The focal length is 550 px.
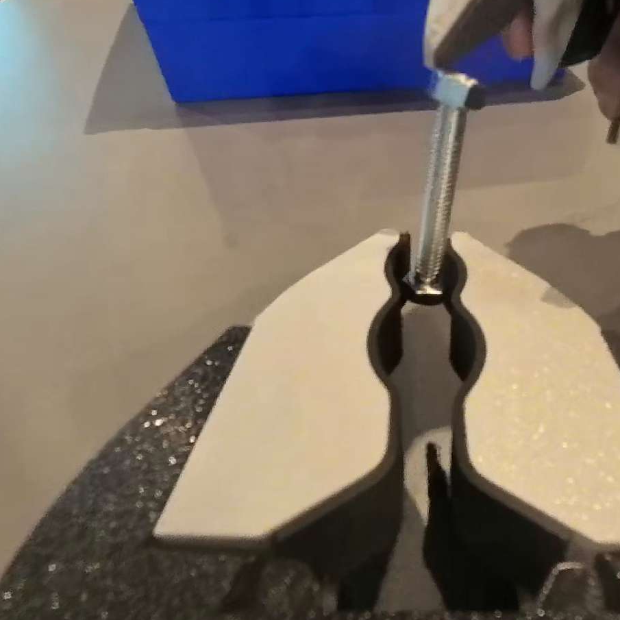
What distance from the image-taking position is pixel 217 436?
8.1cm

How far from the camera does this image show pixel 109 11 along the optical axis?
486 millimetres

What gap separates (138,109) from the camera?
0.364 meters

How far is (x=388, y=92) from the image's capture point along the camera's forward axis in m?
0.360

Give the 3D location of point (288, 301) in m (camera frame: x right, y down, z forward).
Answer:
(-0.002, -0.002, 0.105)

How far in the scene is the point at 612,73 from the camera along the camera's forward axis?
0.537 feet

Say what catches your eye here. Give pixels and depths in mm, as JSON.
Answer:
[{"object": "bolt", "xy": [443, 181], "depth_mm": 106}]

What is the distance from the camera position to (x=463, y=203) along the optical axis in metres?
0.273

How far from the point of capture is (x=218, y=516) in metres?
0.071

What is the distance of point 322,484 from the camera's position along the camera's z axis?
2.83 inches

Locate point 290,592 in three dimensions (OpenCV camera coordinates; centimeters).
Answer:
(-0.1, 2.9, 6.1)
